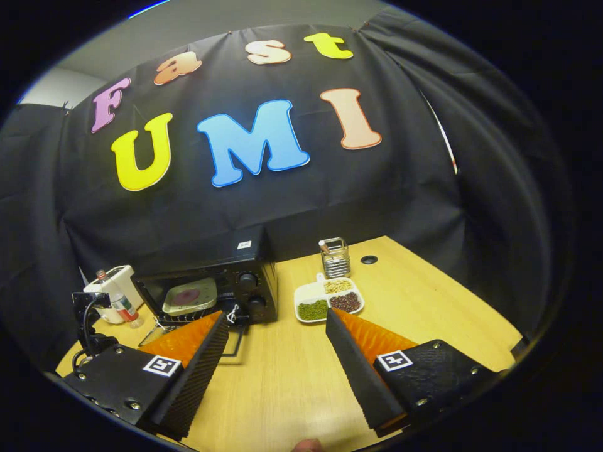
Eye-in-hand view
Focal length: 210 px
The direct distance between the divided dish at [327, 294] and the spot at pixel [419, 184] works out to 625 mm.
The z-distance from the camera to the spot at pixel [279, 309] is 464 mm.
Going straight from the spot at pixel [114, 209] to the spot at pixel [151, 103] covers 558 mm.
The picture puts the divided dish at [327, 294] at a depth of 470 mm.
